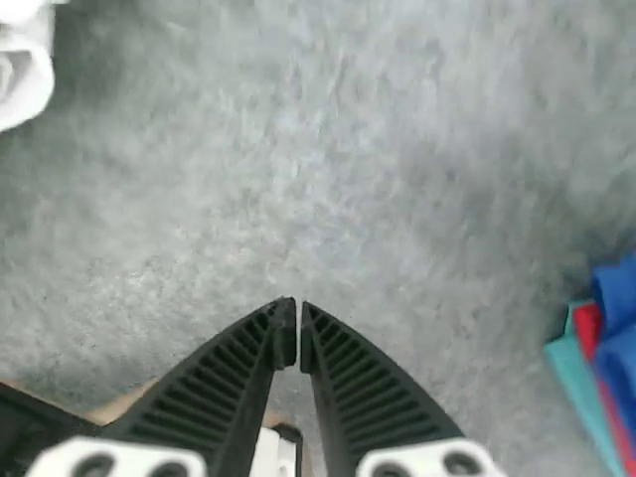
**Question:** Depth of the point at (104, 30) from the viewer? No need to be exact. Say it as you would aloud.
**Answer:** nineteen centimetres

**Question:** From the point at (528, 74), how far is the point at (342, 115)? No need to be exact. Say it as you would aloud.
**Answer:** eight centimetres

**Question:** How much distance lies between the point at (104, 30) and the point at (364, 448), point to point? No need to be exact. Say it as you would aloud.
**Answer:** nineteen centimetres

